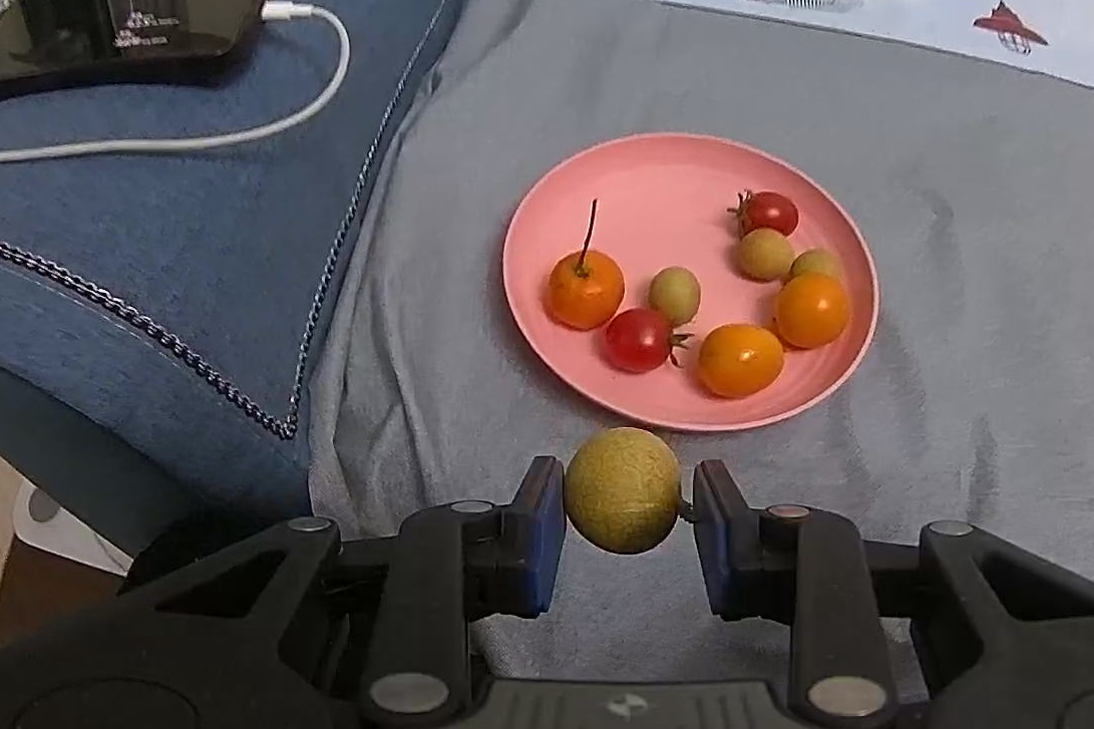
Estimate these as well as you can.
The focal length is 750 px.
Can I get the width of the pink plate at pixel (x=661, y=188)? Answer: 19.9 centimetres
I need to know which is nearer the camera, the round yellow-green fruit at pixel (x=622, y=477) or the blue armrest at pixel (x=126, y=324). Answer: The round yellow-green fruit
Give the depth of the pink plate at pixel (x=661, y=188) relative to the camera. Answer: 44.2 centimetres
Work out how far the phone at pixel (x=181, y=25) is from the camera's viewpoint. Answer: 26.6 centimetres
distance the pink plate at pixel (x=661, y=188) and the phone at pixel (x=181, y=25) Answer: 28.1 centimetres
